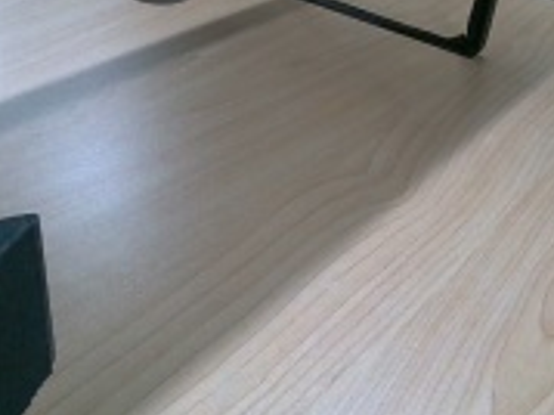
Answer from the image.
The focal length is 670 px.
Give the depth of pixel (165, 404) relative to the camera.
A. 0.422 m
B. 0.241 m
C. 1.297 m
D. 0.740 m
B. 0.241 m

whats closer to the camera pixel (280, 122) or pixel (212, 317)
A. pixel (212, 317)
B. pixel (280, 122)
A. pixel (212, 317)

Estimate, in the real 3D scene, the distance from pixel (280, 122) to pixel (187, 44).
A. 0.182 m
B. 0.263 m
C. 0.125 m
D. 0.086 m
C. 0.125 m

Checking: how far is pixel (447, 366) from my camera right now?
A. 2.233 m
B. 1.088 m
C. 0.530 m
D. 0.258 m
D. 0.258 m

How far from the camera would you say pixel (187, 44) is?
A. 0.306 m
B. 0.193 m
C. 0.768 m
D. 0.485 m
D. 0.485 m

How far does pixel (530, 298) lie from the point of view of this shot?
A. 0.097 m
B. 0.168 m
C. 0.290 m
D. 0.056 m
C. 0.290 m

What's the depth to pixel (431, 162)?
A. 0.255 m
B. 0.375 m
B. 0.375 m

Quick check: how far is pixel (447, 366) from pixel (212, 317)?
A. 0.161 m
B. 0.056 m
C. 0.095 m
C. 0.095 m

